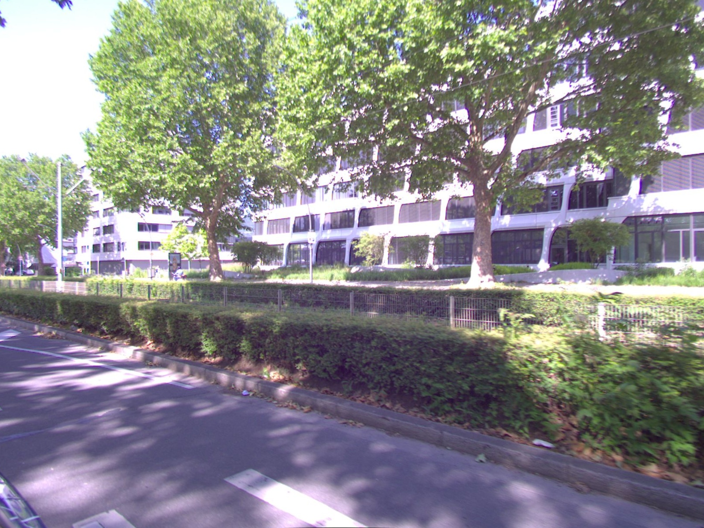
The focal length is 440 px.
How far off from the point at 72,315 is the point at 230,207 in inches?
1362

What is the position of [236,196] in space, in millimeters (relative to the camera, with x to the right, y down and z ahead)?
(-11686, -6686, 44025)

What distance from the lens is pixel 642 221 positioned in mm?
29254

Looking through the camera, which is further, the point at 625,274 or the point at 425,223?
the point at 425,223

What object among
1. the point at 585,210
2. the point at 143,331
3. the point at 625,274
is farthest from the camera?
the point at 585,210

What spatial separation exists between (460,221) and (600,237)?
18.1m

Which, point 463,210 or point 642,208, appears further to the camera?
point 463,210

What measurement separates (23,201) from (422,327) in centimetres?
7486

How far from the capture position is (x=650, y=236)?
3391 cm

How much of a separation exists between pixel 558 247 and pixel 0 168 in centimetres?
8099

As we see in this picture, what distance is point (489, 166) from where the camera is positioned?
76.5ft

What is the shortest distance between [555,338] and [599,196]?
1274 inches

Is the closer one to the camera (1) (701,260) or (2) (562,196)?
(1) (701,260)

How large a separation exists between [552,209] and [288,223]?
113 ft

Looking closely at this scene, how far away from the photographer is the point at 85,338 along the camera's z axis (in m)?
9.27

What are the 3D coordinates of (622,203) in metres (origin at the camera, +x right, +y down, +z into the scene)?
(18.12, -3.95, 29.81)

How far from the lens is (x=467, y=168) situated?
28541 mm

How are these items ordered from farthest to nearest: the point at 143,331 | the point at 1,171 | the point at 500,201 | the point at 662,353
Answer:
the point at 1,171, the point at 500,201, the point at 143,331, the point at 662,353

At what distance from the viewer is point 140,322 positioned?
8.42 m

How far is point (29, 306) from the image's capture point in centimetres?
1280

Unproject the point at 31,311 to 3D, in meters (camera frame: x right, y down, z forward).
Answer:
(-9.54, 1.38, 12.83)

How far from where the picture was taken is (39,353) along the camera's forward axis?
7853 millimetres

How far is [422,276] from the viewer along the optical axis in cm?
3234
